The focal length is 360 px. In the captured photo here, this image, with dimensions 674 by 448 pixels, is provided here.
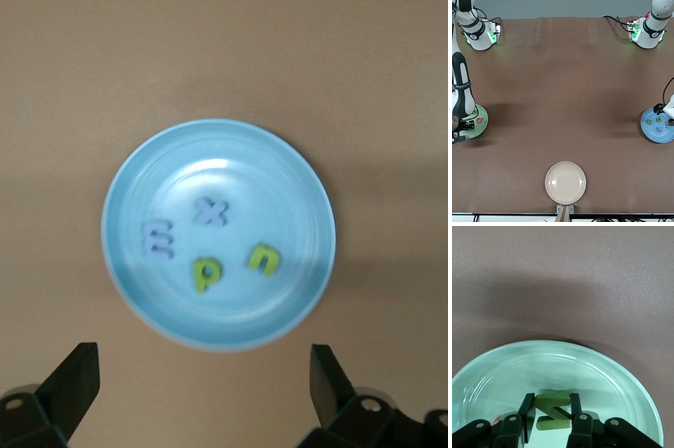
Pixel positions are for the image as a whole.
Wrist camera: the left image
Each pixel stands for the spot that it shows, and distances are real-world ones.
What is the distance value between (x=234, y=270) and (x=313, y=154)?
123mm

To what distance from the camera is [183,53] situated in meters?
0.30

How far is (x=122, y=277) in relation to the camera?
331 mm

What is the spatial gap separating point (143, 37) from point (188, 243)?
18.2 cm

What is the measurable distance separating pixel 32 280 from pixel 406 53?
1.311 feet

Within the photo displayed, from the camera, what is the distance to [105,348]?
375 mm

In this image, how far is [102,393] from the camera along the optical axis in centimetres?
38.8

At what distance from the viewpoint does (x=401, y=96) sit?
283 mm

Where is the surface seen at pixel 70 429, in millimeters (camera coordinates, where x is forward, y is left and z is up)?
(126, 54, -73)

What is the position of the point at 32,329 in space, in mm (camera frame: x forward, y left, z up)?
(386, 206, -114)

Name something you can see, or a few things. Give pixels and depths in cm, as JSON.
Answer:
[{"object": "blue plate", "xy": [299, 177], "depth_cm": 29.3}]

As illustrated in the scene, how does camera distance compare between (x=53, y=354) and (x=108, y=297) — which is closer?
(x=108, y=297)

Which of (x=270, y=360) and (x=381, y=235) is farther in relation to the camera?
(x=270, y=360)

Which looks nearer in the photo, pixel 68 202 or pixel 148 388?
pixel 68 202

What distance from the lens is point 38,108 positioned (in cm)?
33.4

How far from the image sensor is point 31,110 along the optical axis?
33.6cm

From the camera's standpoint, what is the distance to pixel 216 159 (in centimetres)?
31.3

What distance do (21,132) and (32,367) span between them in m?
0.25
